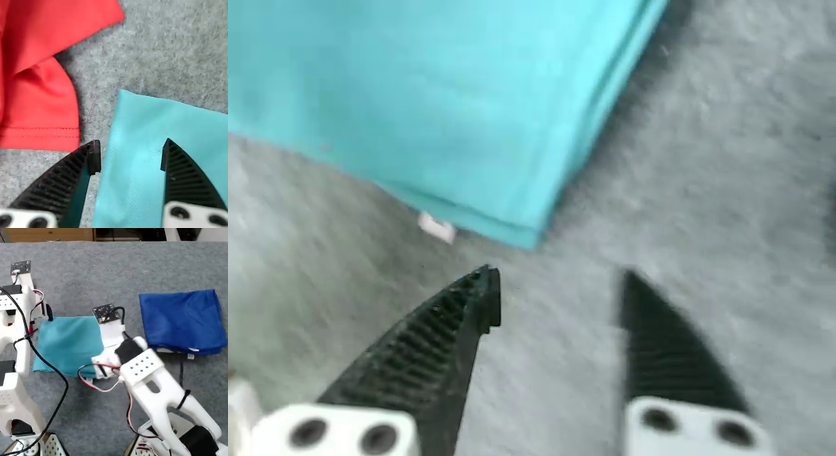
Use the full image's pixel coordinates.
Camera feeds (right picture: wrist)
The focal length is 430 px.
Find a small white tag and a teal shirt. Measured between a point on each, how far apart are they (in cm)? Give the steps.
Small white tag: at (435, 227), depth ≈ 19.3 cm
Teal shirt: at (419, 86), depth ≈ 17.8 cm
Gap in the image plane ≈ 5.8 cm
Depth gap = 19.3 - 17.8 = 1.5 cm
Total distance = √(gap in the image plane² + depth gap²) = √(5.8² + 1.5²) = 6.0 cm
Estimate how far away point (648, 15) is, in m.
0.157
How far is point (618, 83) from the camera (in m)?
0.165
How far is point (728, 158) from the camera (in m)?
0.167
